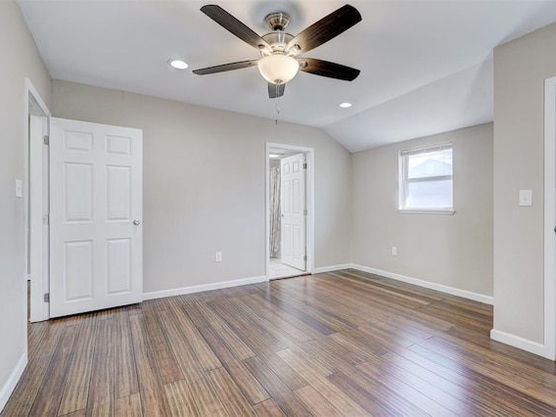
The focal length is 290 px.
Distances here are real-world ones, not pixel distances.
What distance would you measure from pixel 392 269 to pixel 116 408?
3964mm

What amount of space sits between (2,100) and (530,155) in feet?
11.9

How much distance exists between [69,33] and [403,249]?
4.58 meters

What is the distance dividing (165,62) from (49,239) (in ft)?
6.93

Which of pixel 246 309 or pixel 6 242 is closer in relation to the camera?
pixel 6 242

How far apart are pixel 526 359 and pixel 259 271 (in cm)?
310

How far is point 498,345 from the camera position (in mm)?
2300

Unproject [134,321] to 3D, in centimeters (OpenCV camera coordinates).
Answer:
(-143, 113, 291)

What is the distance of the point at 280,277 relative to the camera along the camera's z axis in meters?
4.60

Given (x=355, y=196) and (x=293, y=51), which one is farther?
(x=355, y=196)

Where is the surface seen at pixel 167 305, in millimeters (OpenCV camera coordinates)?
(-1264, 1125, 3338)

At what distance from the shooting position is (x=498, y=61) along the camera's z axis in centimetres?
236

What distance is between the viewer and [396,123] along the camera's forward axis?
393cm

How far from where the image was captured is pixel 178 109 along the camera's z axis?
3.75 meters

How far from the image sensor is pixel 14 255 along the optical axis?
1.92 metres

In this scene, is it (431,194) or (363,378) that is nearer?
(363,378)

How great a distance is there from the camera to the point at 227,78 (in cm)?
302

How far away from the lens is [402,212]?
436 cm

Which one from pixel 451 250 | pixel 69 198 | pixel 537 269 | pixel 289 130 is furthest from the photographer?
pixel 289 130

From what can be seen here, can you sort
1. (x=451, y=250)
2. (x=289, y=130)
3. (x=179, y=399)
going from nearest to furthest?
(x=179, y=399)
(x=451, y=250)
(x=289, y=130)

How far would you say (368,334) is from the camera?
2.55 metres

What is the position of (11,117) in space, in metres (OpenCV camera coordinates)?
(-1.69, -0.57, 1.86)

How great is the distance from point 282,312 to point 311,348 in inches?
32.4
